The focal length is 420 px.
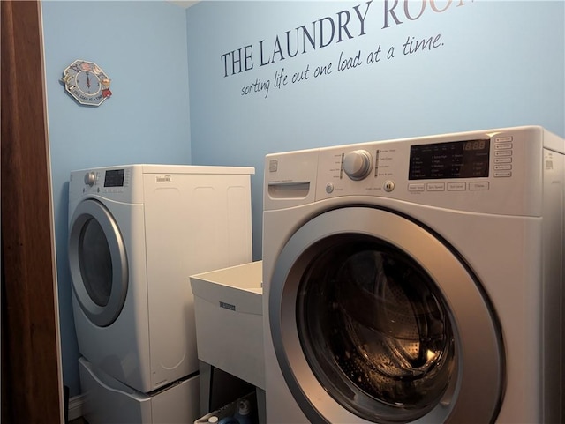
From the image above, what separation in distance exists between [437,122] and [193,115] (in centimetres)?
145

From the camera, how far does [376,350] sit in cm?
105

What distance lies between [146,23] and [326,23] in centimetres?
107

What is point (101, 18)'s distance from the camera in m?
2.08

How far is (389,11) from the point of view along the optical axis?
1545mm

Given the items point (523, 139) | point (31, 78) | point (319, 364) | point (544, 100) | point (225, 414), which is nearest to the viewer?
point (31, 78)

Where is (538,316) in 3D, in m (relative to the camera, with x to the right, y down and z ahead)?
(0.43, 0.18, 0.70)

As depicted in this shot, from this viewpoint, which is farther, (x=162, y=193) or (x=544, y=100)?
(x=162, y=193)

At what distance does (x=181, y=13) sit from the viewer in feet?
7.86

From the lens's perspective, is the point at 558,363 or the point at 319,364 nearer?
the point at 558,363

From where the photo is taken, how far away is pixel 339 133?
175 cm

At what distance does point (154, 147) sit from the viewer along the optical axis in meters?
2.31

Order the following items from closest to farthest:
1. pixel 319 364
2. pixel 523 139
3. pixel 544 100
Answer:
pixel 523 139
pixel 319 364
pixel 544 100

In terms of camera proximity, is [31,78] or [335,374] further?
[335,374]

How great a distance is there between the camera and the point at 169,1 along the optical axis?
7.63ft

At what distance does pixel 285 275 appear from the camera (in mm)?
1013

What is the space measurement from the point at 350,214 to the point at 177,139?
175 cm

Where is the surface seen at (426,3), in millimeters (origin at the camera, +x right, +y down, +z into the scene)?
(498, -722, 1453)

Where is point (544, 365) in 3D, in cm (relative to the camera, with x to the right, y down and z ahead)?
(45, 26, 72)

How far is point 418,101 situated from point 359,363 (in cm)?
94

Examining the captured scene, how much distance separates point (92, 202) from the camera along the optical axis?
1675mm

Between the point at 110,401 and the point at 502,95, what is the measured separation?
1829 millimetres

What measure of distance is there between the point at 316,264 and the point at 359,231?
0.19 meters
